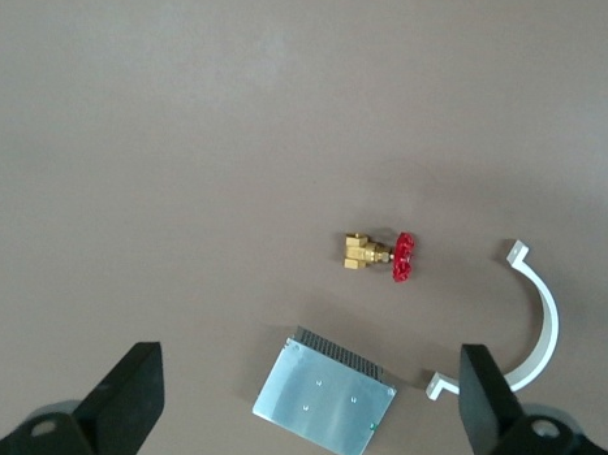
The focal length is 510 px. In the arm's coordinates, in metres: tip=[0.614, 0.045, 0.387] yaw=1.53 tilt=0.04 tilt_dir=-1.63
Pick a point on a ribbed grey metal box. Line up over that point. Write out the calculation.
Ribbed grey metal box: pixel (323, 410)
Spot straight below the gripper: (348, 206)
Offset right in the image ~ -0.031 m
Offset up in the image ~ -0.218 m
Image right, in the arm's axes = (cos(yaw), sin(yaw)) = (cos(1.53), sin(1.53)) = (0.041, 0.999)
Image up, in the arm's axes = (-sin(yaw), cos(yaw)) = (-0.999, 0.041)
Move = offset right * image right + offset up * image up = -0.031 * (0.041, 0.999) + (-0.218) * (-0.999, 0.041) = (0.217, -0.040) m
Target = tip + move = (0.614, 0.045) + (0.217, -0.040) = (0.831, 0.005) m
Distance to move = sqrt(0.217**2 + (-0.040)**2) = 0.221 m
Lined up to begin with (within 0.02 m)? 0.221 >= 0.02, so no
